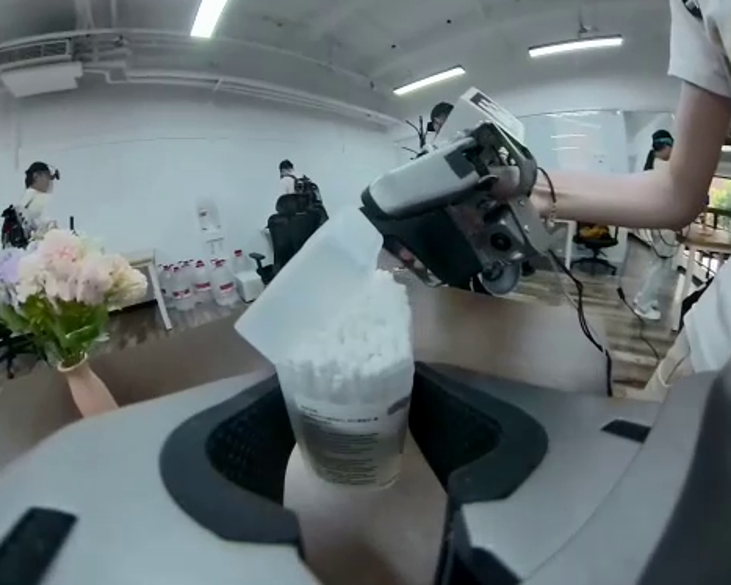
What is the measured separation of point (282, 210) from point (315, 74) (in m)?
3.191

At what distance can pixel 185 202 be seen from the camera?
2278 millimetres

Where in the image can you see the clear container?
[348,402]

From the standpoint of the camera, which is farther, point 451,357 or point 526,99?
point 526,99

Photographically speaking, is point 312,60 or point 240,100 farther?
point 240,100

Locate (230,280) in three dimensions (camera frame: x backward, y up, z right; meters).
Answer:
(-2.409, 0.095, -1.494)

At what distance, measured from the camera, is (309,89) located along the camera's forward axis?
9.403ft

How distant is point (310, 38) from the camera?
215.6 cm

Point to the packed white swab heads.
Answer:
(348, 340)

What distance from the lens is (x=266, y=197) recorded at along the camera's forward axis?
9.982 ft

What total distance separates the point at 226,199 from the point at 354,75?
102.62 inches

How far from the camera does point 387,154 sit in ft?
15.617

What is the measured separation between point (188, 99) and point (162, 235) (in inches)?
70.17

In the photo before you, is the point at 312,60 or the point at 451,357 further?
the point at 312,60

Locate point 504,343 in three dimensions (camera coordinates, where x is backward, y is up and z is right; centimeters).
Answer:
(-45.0, -10.9, 27.9)

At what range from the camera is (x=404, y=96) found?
3.842 metres

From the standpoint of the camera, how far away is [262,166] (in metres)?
2.869

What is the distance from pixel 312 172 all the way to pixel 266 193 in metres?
0.908

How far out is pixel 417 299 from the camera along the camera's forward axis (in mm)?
674
